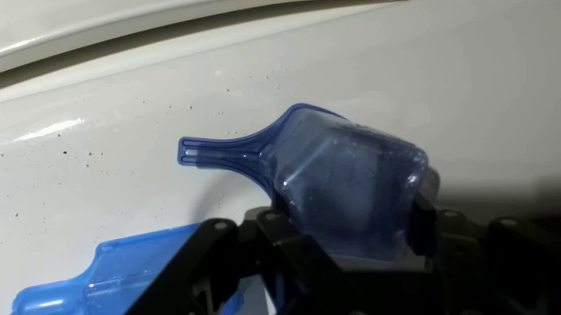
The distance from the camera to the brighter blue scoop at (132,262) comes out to 17 centimeters.
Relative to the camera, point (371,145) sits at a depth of 15 centimeters.
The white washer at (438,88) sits 21 centimeters from the camera.
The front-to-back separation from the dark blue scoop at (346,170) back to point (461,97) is 7 centimeters.
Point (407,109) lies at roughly 21 centimeters from the camera.
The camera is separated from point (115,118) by 18 centimeters.
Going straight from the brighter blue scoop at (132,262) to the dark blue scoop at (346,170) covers 12 centimeters.
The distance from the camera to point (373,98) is 20 centimeters.
